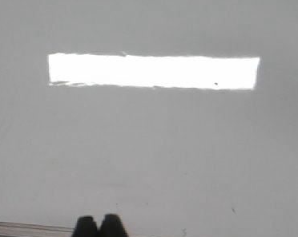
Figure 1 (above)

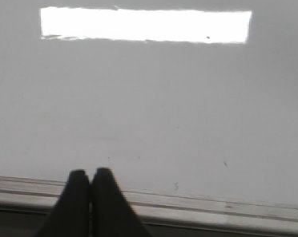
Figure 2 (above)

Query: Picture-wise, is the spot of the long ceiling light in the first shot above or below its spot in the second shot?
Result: below
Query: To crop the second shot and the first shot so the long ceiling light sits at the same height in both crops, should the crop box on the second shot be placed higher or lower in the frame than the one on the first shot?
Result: higher
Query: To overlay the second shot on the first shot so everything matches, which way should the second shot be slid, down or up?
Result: down
